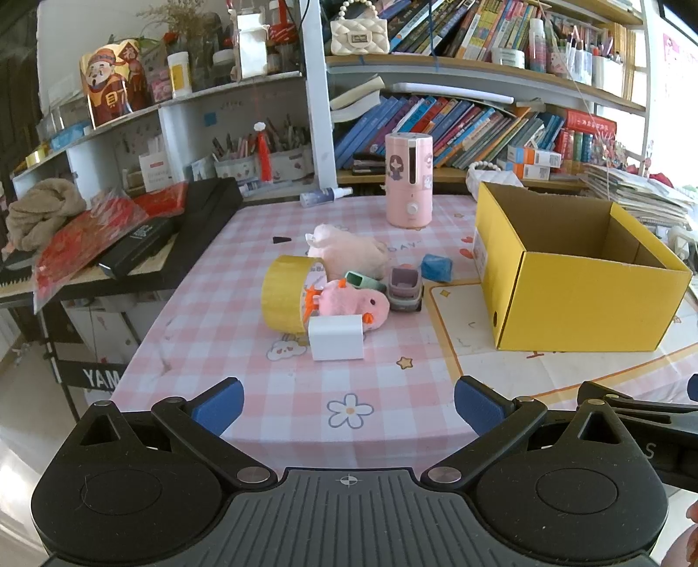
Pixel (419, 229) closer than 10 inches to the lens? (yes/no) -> No
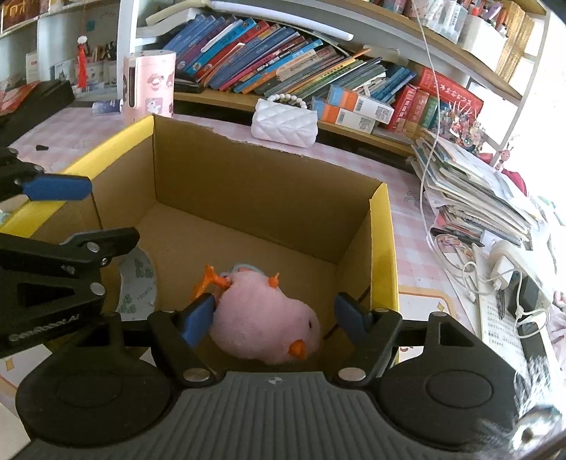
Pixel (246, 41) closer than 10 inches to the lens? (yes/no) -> No
